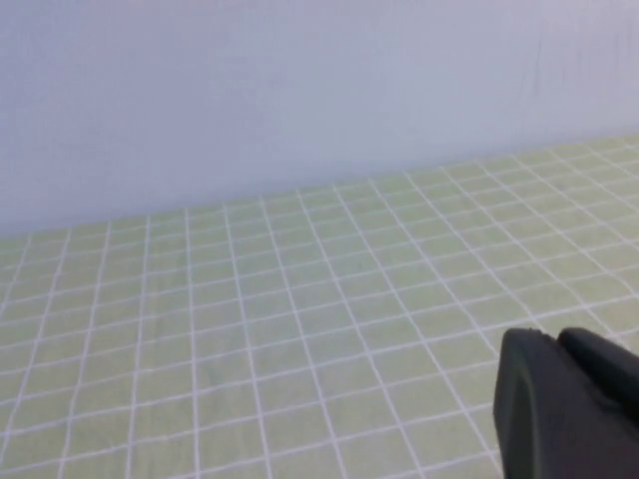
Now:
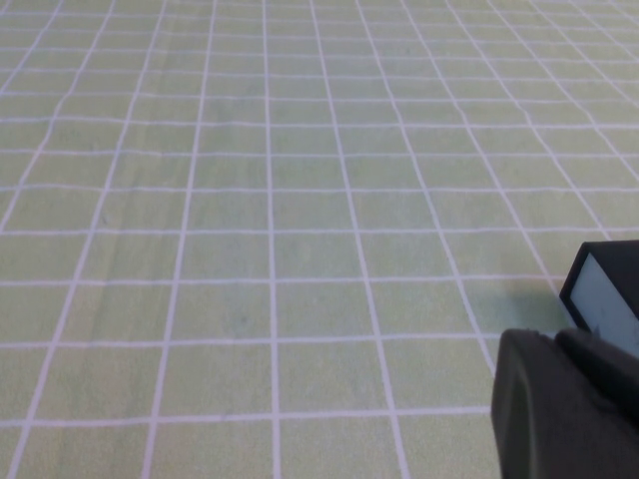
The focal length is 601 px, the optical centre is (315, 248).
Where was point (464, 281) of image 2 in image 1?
out of view
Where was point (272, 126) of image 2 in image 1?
[257, 380]
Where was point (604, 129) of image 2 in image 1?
[539, 319]
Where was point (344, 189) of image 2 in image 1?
[331, 439]
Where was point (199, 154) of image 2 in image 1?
[199, 428]
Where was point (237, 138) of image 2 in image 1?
[230, 401]
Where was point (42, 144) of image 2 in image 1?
[64, 450]
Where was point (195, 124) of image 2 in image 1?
[191, 394]
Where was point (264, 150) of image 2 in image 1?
[255, 410]
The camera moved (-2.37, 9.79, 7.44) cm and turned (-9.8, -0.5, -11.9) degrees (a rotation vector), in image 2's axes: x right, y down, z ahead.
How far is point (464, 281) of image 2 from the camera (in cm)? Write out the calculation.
Same point in image 1: out of view, so can't triangulate
Depth by eye ≈ 31.4 cm
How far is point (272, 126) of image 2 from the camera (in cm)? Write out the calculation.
Same point in image 1: (257, 380)
Lens distortion: small
Corrected for the turn = (257, 380) rotated by (9.8, 0.5, 11.9) degrees = (249, 262)
Disparity in y = 262 - 126 = 136 px
Pixels from centre = 262 - 248 = 14 px
Depth = (focal length × move down - pixels from centre × move ahead) / disparity = (601 × 9.79 - 14 × 7.44) / 136 = (5883.79 - 104.16) / 136 = 5779.63 / 136 = 42.5 cm
